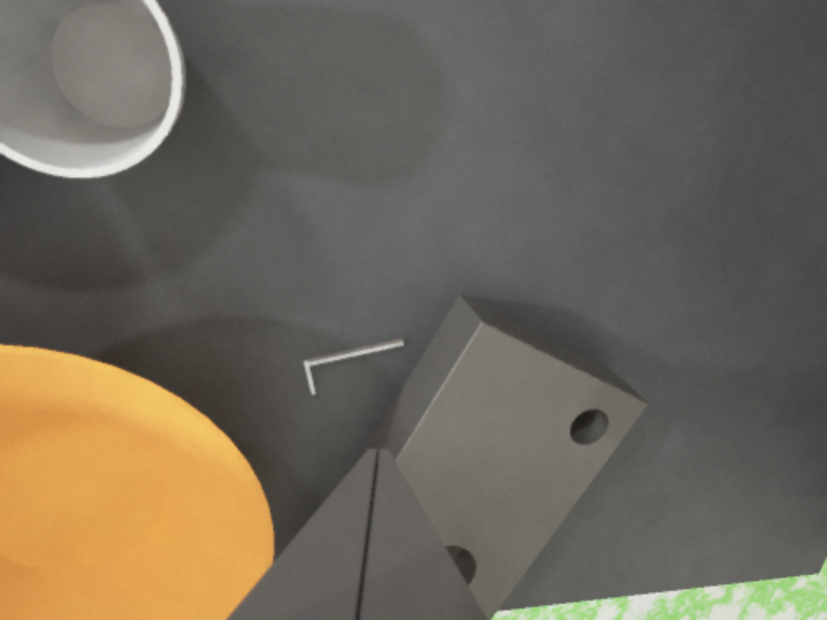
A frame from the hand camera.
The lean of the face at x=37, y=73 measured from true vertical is 11°.
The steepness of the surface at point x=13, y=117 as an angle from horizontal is 83°.
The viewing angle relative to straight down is 25°.
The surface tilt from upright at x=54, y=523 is 90°.
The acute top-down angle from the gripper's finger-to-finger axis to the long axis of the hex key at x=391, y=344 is 8°.
